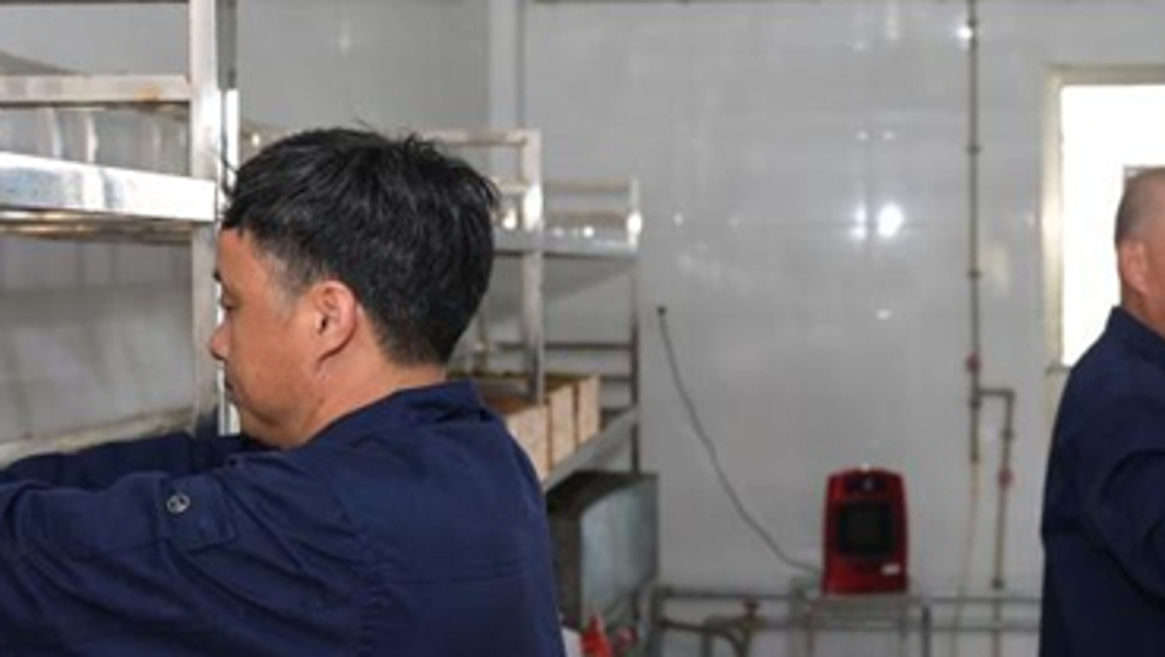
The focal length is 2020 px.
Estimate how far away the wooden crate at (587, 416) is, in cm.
595.7
